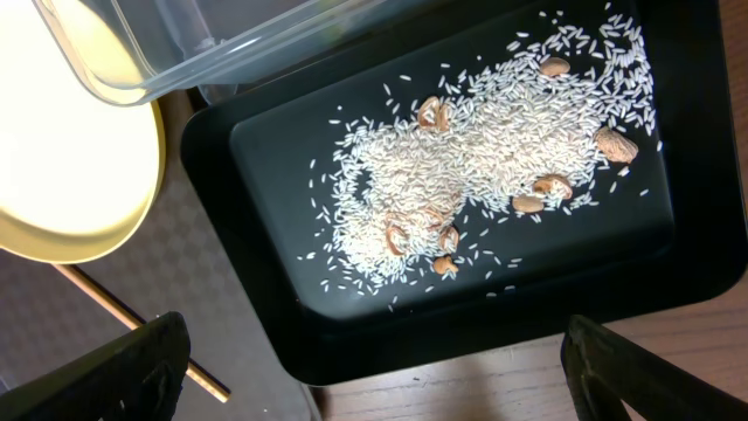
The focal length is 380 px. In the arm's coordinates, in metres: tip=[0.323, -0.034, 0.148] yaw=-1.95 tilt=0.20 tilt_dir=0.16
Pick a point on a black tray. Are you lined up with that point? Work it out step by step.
Black tray: pixel (645, 253)
Spot straight below the gripper: (397, 202)
Error right in the image ≈ 0.157 m
Error up in the image ≈ -0.029 m
Image right, in the arm's axes = (cos(yaw), sin(yaw)) = (cos(-1.95), sin(-1.95)) = (-0.370, -0.929)
Image up, in the arm's axes = (-sin(yaw), cos(yaw)) = (0.929, -0.370)
Move = error right × image right + error up × image up = 0.157 × (-0.370, -0.929) + (-0.029) × (0.929, -0.370) = (-0.085, -0.135) m
Target = tip + move = (0.323, -0.034) + (-0.085, -0.135) = (0.238, -0.169) m
Distance to move = √((-0.085)² + (-0.135)²) = 0.160 m
Lined up (within 0.02 m)? 0.160 ≥ 0.02, so no
